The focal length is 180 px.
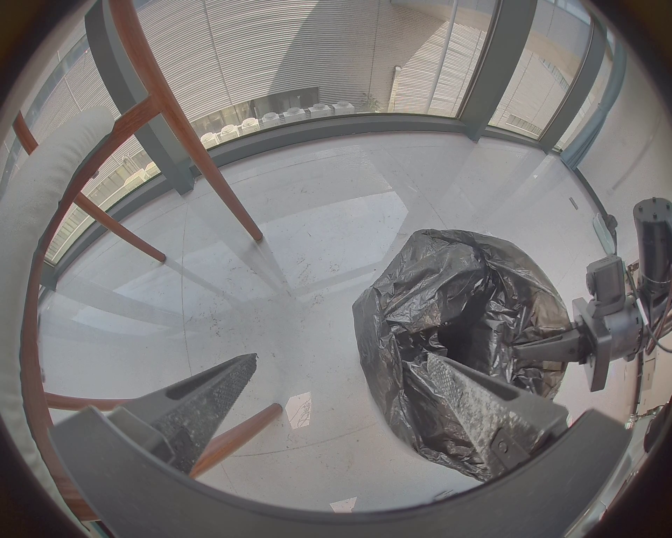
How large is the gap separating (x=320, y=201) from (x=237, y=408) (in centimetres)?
57.0

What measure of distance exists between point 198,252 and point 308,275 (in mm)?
324

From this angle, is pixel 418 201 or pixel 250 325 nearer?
pixel 250 325

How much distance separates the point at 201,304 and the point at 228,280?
0.313 feet

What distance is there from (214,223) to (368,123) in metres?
0.695

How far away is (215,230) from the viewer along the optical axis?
1.500ft

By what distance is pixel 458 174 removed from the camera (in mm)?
595

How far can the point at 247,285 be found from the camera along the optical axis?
0.408m

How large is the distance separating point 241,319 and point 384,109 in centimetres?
98.8

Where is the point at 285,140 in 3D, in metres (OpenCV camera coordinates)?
(-0.188, -0.476, 0.574)

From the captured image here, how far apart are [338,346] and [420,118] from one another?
104.1 cm

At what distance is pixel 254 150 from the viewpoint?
0.559 metres

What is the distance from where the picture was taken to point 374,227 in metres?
0.476

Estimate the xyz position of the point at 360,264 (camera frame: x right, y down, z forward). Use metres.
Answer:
(0.060, -0.012, 0.436)

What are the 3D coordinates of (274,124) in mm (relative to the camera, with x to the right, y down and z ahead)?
(-238, -566, 573)

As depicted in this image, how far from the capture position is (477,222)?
508 millimetres

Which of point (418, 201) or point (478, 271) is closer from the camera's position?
point (478, 271)

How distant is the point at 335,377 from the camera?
0.352 meters

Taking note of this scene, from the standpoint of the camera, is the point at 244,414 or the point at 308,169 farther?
the point at 308,169

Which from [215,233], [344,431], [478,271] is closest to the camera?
[478,271]

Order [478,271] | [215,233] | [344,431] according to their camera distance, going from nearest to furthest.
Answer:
1. [478,271]
2. [344,431]
3. [215,233]

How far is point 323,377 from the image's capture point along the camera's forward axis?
0.352m

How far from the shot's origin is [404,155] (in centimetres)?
61.0
